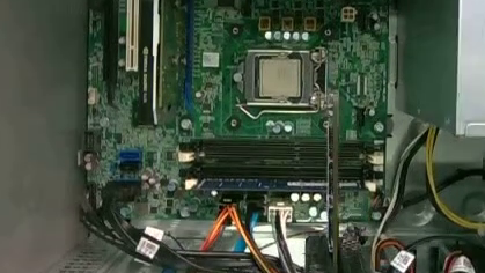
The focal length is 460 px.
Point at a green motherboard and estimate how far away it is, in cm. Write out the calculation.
Location: (225, 46)
Endpoints: (90, 62), (387, 71)
Size in the image = √((387 − 90)² + (71 − 62)²) = 297 px
Actual size ≈ 24.0 cm
Distance = focal length × actual size / size in the image = 460 × 24.0 / 297 = 37.2 cm
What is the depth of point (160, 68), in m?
0.30
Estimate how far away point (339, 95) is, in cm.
37.1
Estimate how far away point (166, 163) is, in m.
0.37
